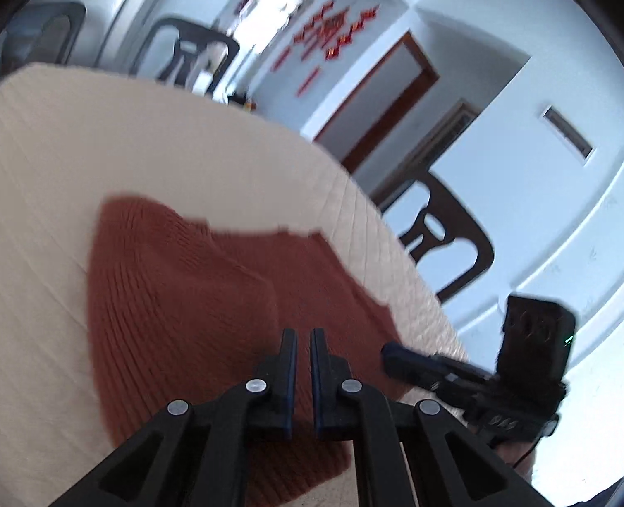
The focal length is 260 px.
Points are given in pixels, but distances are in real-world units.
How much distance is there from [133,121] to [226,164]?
0.532ft

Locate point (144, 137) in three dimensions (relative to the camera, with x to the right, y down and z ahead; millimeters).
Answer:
(-209, -151, 247)

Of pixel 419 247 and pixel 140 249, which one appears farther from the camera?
pixel 419 247

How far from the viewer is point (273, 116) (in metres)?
2.616

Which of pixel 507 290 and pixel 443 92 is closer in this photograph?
pixel 507 290

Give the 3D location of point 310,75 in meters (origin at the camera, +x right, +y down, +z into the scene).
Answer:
(0.004, -1.921, 2.253)

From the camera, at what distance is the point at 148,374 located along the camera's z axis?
0.338ft

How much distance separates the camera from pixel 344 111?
96.88 inches

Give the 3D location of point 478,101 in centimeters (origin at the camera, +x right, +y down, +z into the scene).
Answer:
(200.9, -186.1, 217.1)

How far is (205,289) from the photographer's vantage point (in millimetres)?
159

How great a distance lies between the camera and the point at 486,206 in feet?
4.058

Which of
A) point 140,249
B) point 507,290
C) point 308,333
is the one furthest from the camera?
point 507,290

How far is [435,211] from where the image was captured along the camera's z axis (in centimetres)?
69.2

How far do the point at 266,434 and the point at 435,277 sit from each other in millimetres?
1400

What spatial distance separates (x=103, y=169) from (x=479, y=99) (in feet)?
11.416

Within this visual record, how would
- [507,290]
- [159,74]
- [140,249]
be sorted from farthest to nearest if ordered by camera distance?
1. [507,290]
2. [159,74]
3. [140,249]

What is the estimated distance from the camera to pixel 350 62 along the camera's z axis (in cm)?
191.5

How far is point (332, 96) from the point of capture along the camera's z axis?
2.105 meters

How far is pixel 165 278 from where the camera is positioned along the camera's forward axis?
0.484ft

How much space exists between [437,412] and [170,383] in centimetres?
12.5

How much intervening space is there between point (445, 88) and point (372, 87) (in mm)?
1027

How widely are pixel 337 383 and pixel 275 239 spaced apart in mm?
184

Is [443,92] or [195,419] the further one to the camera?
[443,92]
